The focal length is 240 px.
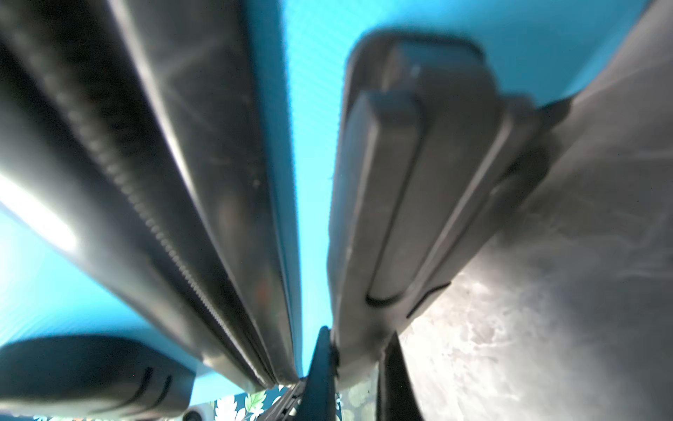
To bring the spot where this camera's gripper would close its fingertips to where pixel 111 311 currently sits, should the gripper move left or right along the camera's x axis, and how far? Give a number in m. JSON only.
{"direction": "left", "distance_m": 0.068}

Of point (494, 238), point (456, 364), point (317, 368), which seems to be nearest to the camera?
point (317, 368)

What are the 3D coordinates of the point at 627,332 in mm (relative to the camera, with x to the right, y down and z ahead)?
(74, 33, 63)

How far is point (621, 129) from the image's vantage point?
0.06m

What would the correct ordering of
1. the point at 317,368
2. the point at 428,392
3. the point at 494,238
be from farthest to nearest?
the point at 428,392 → the point at 494,238 → the point at 317,368

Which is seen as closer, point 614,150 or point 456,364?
point 614,150

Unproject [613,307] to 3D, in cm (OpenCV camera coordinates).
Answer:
(7.4, 2.7, 6.6)

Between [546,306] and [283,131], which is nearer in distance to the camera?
[283,131]

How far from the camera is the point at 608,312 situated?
0.07 meters

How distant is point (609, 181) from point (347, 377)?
8.9cm

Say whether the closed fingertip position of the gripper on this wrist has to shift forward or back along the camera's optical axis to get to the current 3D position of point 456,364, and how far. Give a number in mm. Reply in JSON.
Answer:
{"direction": "forward", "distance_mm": 39}

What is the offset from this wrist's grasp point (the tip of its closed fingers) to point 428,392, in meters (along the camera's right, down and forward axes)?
(0.056, 0.072, 0.070)

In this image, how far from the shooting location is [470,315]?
0.399 ft

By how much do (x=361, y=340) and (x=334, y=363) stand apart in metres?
0.01

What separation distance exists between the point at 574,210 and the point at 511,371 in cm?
6.8

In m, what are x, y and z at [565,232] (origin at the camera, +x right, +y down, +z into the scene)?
(0.070, 0.009, 0.077)

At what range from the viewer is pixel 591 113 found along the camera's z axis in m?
0.07

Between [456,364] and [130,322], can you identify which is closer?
[130,322]

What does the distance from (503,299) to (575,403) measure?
0.04 meters

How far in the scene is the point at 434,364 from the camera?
0.16m

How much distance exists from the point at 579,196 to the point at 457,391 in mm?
119

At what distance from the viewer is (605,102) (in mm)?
66

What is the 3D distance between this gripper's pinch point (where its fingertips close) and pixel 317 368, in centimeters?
2.8

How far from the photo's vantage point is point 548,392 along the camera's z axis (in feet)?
0.28

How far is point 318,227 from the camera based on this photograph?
2.51 inches

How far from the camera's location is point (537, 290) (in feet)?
0.28
